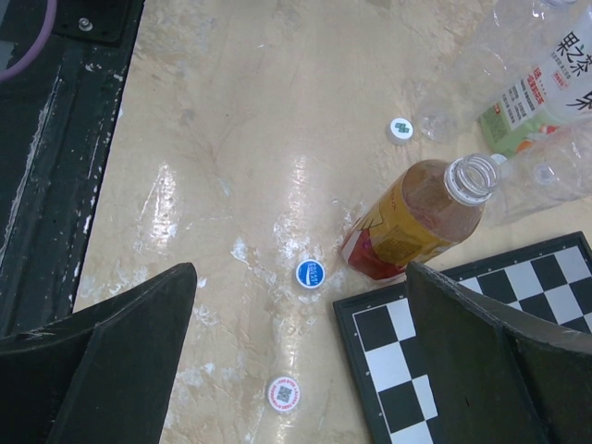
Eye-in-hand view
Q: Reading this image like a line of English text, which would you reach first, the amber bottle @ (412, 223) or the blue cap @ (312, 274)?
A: the blue cap
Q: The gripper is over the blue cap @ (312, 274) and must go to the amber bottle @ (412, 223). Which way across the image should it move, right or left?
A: right
